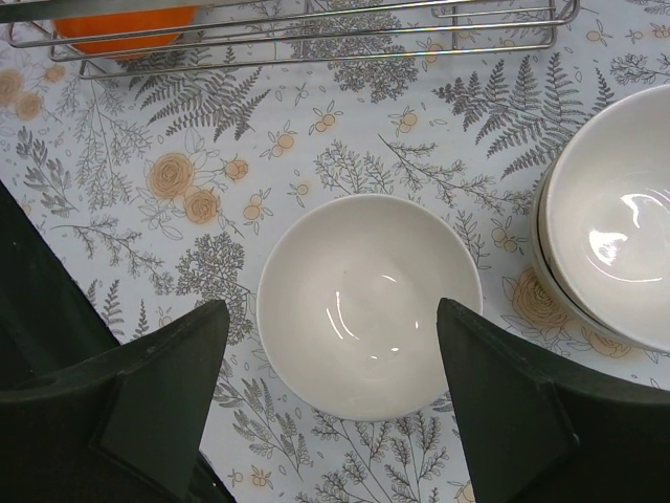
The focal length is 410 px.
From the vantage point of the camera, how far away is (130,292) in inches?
12.34

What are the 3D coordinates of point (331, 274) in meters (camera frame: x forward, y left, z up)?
(0.269, 0.003, -0.012)

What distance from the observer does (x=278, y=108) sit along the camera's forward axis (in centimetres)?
32.3

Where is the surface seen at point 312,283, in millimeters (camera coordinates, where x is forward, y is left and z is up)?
(260, 14, -17)

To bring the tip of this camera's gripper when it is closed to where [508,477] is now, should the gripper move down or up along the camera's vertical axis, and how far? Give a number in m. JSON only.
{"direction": "down", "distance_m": 0.029}

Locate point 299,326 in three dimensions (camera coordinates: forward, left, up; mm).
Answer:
(245, 21, -42)

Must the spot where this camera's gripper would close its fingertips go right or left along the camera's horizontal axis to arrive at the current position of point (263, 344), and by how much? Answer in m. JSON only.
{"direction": "left", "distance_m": 0.037}

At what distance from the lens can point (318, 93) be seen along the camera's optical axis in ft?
1.047

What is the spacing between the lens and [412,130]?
29.7 cm

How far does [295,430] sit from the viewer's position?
268mm

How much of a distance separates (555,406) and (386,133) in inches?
10.18

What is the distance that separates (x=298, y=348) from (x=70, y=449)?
0.175 m

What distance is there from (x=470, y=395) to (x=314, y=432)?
0.178 m

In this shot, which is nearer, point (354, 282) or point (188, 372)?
point (188, 372)

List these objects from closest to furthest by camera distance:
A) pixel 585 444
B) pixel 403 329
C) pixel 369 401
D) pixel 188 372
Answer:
pixel 585 444, pixel 188 372, pixel 369 401, pixel 403 329

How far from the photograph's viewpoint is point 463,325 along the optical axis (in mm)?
119

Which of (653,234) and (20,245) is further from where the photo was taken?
(20,245)

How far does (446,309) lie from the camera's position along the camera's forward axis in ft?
0.454

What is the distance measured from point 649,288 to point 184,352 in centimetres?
23.0

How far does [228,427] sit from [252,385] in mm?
32

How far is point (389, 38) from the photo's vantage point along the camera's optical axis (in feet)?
1.043

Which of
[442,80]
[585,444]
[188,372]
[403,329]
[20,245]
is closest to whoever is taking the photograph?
[585,444]

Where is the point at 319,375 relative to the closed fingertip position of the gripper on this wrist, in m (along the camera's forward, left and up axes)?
(0.082, 0.007, -0.048)

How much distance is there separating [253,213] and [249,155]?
4.8cm

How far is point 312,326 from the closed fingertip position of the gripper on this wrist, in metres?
0.111

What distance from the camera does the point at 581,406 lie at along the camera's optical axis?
0.062 m
